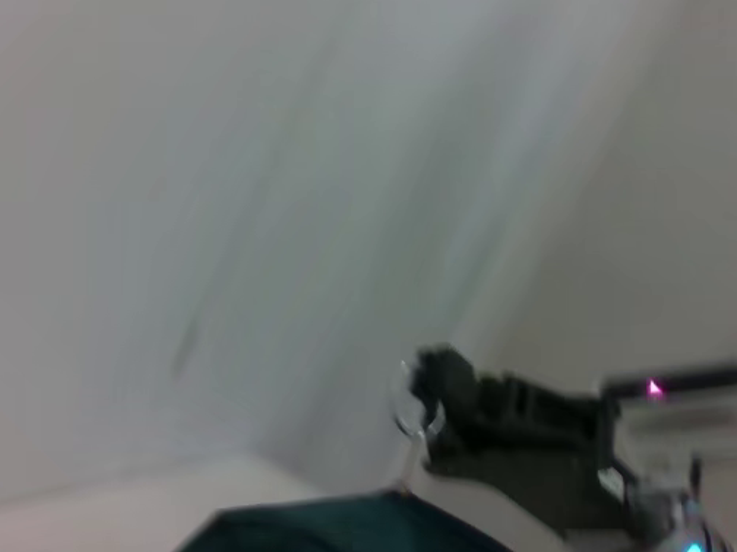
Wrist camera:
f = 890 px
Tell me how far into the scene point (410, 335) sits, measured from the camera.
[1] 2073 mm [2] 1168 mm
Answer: [2]
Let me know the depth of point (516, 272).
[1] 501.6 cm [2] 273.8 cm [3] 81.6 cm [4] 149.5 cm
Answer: [4]
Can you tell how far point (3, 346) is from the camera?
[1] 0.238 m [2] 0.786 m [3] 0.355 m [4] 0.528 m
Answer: [4]
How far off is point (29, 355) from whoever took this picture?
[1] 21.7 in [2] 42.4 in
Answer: [1]
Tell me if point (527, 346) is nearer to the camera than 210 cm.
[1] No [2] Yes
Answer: [2]
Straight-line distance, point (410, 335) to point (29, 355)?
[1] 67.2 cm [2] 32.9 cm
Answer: [1]
